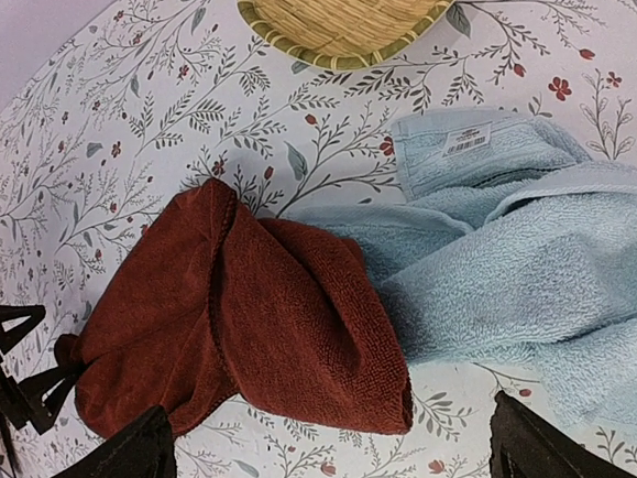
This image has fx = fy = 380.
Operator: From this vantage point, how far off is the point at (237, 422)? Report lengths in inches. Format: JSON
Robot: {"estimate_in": 10.9}
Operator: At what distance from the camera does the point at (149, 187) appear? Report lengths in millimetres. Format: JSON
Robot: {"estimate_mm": 320}
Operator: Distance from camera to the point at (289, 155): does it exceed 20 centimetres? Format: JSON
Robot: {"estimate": true}
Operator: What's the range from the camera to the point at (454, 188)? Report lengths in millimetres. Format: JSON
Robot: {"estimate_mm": 210}
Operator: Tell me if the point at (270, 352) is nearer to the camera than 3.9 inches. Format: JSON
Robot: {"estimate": false}
